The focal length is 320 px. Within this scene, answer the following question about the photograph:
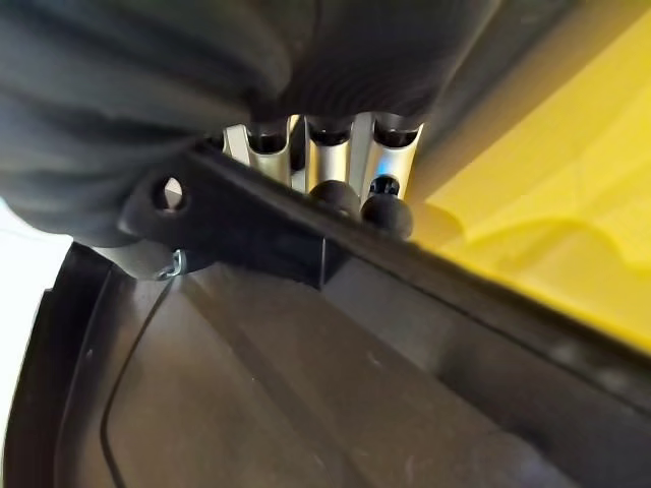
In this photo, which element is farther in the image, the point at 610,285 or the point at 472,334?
the point at 610,285

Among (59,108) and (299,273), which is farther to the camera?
(299,273)

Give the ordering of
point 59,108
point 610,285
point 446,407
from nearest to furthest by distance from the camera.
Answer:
point 59,108 < point 446,407 < point 610,285

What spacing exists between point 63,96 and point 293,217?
0.046 metres

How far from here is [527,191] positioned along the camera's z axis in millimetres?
153

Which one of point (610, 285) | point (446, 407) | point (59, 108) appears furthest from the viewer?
point (610, 285)

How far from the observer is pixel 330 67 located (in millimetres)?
65

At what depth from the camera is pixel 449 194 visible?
0.566 feet

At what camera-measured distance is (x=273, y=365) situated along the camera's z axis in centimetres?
11.2

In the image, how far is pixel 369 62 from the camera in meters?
0.066

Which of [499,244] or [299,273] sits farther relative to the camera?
[499,244]

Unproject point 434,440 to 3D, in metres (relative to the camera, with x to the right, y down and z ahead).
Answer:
(0.030, 0.043, 0.077)

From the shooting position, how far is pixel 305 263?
8.3cm

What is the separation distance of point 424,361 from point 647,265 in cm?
13.0

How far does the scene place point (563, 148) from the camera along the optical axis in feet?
0.469

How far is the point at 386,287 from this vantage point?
7.7cm

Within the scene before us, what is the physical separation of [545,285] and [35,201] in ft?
0.626

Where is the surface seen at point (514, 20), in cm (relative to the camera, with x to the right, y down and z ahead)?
(8.2, -9.7, 12.9)

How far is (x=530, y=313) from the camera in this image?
2.46 inches

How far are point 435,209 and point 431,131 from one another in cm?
4.1

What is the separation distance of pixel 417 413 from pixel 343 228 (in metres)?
0.049

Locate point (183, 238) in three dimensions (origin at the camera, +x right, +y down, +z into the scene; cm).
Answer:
(-3.2, -0.5, 8.1)
